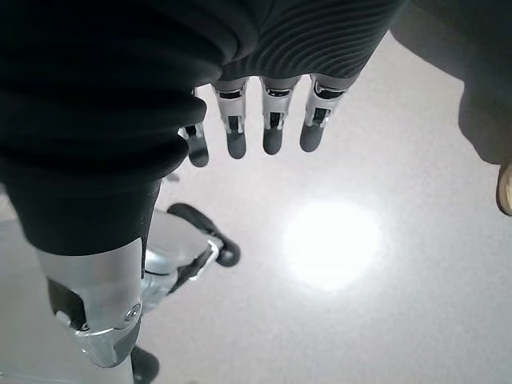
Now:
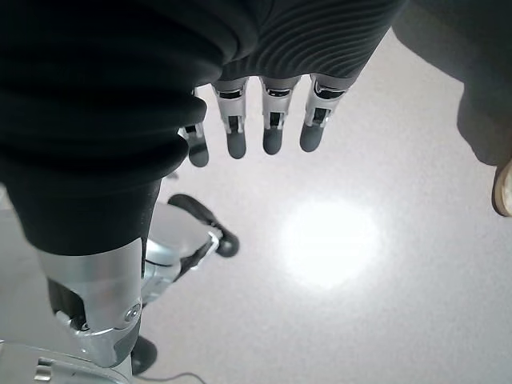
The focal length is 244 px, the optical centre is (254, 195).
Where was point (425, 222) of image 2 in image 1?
[429, 223]
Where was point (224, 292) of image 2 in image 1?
[226, 301]
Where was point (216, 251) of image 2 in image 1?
[216, 260]
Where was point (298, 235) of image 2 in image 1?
[300, 241]
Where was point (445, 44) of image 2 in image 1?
[443, 43]
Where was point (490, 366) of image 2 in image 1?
[499, 368]
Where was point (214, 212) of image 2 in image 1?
[213, 221]
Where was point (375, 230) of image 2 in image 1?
[379, 233]
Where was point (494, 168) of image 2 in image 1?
[498, 167]
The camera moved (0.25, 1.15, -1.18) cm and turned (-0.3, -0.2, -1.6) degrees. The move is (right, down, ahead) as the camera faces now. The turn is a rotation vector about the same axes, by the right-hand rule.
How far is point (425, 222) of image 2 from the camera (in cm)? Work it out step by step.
In image 1: (429, 223)
Lens distortion: small
Corrected for the turn = (429, 223) rotated by (0.3, 0.2, 1.6) degrees = (429, 227)
Parallax in y = 227 - 222 = 5 px, too small to triangulate
Estimated depth: about 60.6 cm
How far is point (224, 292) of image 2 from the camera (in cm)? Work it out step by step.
In image 1: (226, 301)
Lens distortion: small
Corrected for the turn = (226, 301) rotated by (0.3, 0.2, 1.6) degrees = (224, 299)
Parallax in y = 299 - 292 = 7 px, too small to triangulate
Estimated depth: about 58.6 cm
